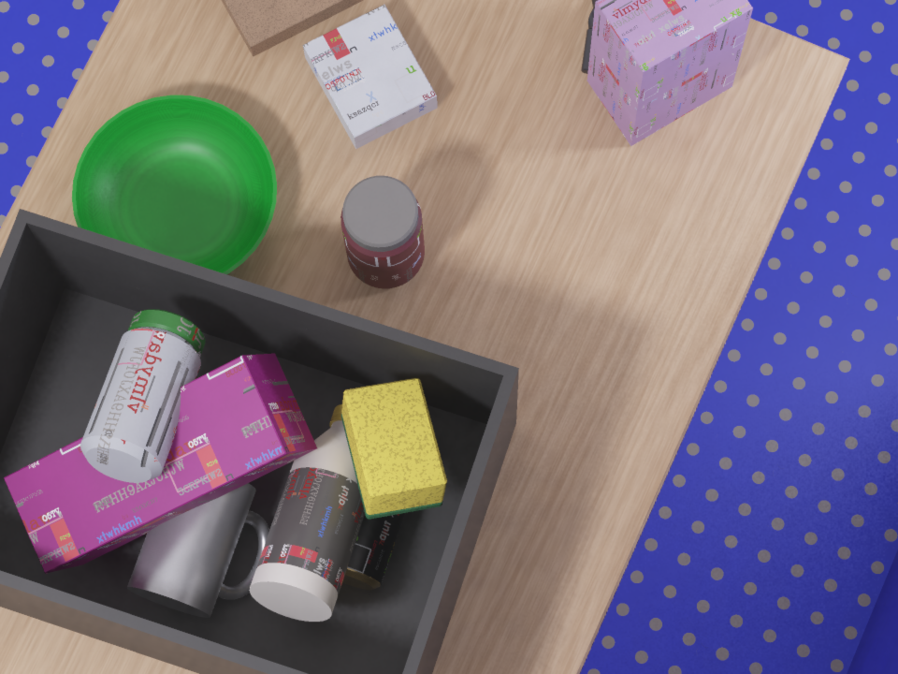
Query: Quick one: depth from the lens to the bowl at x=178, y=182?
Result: Depth: 1.96 m.
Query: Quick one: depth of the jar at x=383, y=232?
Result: Depth: 1.84 m.
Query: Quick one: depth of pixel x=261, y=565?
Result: Depth: 1.76 m.
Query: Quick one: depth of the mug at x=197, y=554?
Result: Depth: 1.81 m.
